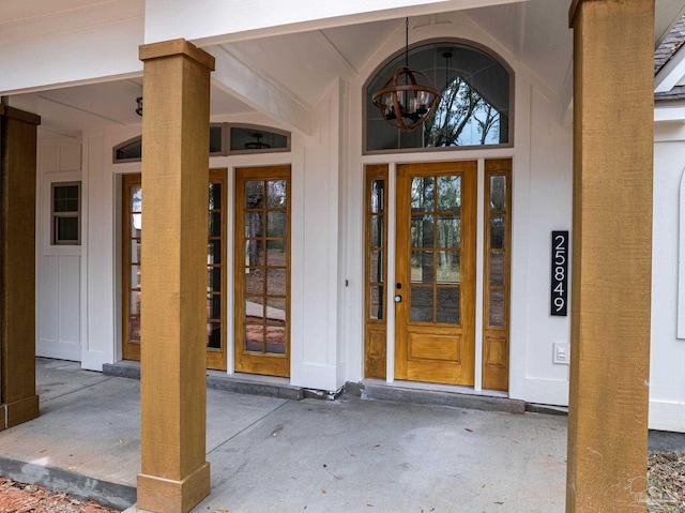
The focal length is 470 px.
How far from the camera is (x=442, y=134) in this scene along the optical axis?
4184 millimetres

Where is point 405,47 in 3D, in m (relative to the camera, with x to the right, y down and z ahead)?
(0.57, -1.89, 4.27)

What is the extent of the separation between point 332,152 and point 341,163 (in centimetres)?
14

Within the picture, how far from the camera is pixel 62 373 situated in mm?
5043

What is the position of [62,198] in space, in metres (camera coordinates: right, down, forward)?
(-3.33, -0.69, 5.60)

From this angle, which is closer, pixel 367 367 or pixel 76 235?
pixel 367 367

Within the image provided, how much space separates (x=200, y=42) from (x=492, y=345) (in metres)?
3.25

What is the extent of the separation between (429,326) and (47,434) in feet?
10.3

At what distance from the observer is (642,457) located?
1740mm

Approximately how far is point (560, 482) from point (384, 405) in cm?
164

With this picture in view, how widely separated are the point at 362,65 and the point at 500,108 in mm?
1313

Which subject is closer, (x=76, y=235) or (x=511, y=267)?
(x=511, y=267)

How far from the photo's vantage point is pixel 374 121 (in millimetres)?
4410

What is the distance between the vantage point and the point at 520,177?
12.9ft

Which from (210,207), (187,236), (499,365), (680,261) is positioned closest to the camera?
(187,236)

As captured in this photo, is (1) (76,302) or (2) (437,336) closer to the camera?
(2) (437,336)

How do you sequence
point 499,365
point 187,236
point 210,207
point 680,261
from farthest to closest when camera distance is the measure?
1. point 210,207
2. point 499,365
3. point 680,261
4. point 187,236

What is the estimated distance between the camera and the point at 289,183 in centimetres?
454

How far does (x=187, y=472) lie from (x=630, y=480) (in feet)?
6.67

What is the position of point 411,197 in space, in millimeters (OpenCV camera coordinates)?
(633, -540, 4324)

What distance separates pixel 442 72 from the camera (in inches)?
166

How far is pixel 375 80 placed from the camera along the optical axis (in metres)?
4.39

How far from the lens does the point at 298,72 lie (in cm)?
373
